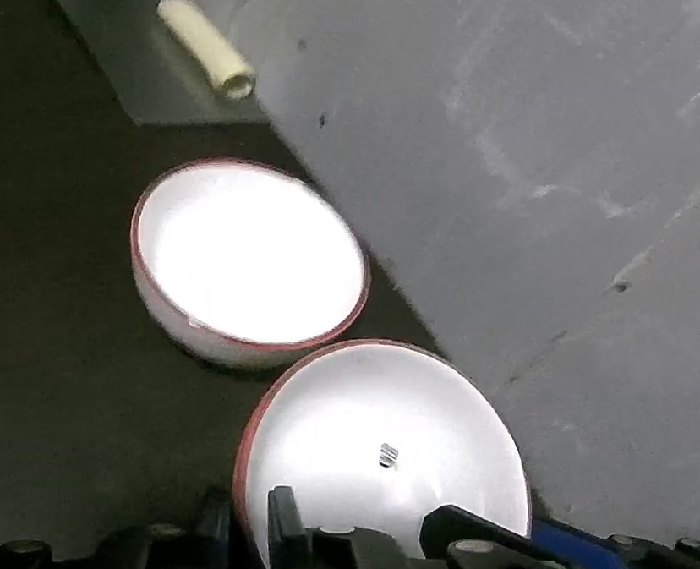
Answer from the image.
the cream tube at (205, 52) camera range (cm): 33.9
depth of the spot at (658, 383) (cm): 21.0
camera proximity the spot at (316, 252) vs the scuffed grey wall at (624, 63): scuffed grey wall at (624, 63)
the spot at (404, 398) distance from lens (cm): 19.6
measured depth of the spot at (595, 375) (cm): 23.0
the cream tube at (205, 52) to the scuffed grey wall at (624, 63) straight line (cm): 23.4
